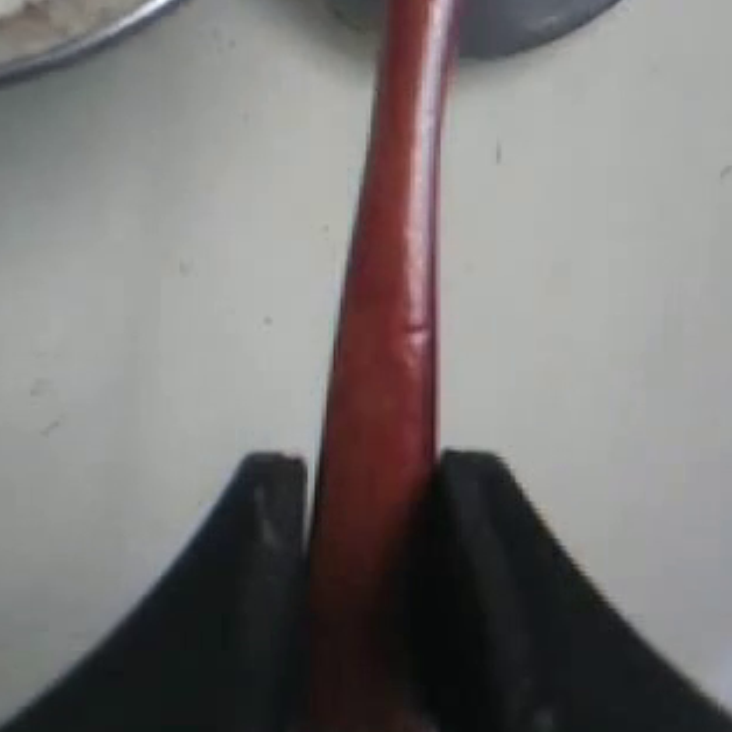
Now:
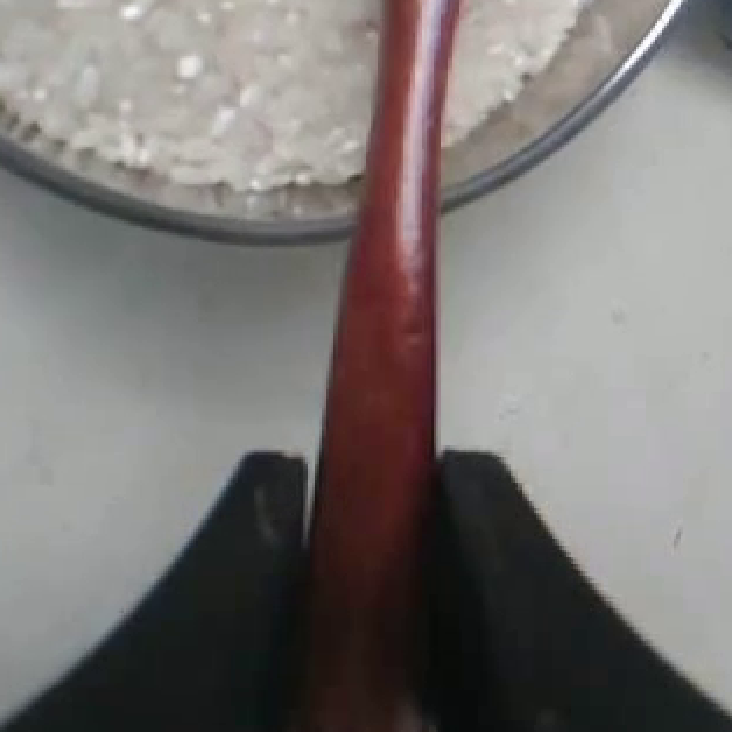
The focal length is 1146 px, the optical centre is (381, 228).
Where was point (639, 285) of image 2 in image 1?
[213, 238]
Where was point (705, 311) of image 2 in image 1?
[276, 274]
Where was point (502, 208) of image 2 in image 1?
[72, 130]
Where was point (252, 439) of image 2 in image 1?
out of view
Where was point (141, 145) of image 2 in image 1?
out of view
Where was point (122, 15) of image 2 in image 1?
out of view
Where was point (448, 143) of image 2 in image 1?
out of view
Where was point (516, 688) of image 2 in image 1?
on the gripper
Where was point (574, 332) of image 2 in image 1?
[136, 274]
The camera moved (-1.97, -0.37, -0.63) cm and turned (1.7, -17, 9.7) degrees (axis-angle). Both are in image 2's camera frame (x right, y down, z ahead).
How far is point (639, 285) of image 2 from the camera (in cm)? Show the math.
Same point in image 1: (213, 238)
Lens distortion: small
Without the rotation = (213, 238) rotated by (-1.7, 17, -9.7) degrees = (561, 271)
Shift in x = 561 - 639 = -78 px
Pixels from centre = 561 - 381 = 180 px
Depth = (focal length * move right - pixels from centre * move ahead) / shift = (1146 * (-1.97) - 180 * (-0.63)) / (-78) = (-2257.62 - (-113.4)) / (-78) = -2144.22 / (-78) = 27.5 cm
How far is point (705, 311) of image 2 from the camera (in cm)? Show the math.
Same point in image 1: (276, 274)
Lens distortion: small
Without the rotation = (276, 274) rotated by (-1.7, 17, -9.7) degrees = (631, 297)
Shift in x = 631 - 705 = -74 px
Pixels from centre = 631 - 381 = 250 px
Depth = (focal length * move right - pixels from centre * move ahead) / shift = (1146 * (-1.97) - 250 * (-0.63)) / (-74) = (-2257.62 - (-157.5)) / (-74) = -2100.12 / (-74) = 28.4 cm
